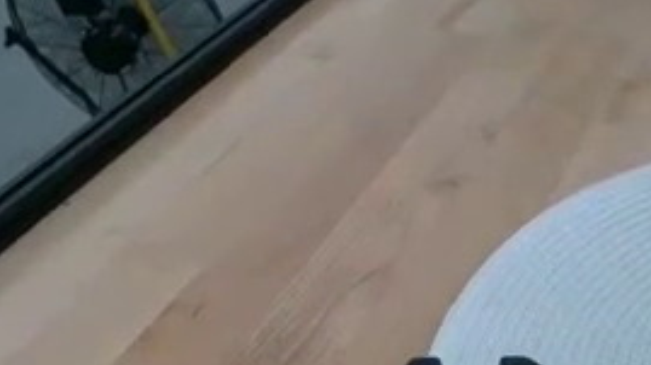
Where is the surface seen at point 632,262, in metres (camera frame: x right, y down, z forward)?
(0.142, 0.037, 0.349)

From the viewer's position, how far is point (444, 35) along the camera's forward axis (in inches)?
21.75

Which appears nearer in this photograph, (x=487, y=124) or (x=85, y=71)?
(x=487, y=124)

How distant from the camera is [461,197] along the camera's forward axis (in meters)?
0.411

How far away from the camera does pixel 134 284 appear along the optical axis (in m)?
0.395

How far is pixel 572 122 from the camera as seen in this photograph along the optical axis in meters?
0.449

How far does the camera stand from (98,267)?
0.409m

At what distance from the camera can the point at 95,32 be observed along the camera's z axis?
1.854 m

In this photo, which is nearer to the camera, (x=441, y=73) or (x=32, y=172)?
(x=32, y=172)

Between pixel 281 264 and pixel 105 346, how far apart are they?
9.1cm

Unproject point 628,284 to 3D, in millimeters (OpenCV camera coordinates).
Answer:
(136, 46, 340)

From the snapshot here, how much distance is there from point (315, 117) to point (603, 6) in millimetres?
231

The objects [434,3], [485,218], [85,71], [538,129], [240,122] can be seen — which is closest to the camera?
[485,218]

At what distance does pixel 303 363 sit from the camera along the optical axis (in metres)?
0.336

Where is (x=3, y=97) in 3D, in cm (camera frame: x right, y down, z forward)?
(-94.1, -24.4, 241.9)

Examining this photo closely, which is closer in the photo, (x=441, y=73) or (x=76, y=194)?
(x=76, y=194)

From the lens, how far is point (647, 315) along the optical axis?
1.062 feet

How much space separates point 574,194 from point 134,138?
10.57 inches

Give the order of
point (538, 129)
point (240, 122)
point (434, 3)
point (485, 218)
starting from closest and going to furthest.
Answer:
point (485, 218) < point (538, 129) < point (240, 122) < point (434, 3)

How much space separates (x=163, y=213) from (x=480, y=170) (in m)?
0.175

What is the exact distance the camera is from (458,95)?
1.607 feet

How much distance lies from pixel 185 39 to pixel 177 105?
4.026 ft

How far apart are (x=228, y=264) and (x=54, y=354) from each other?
0.090m
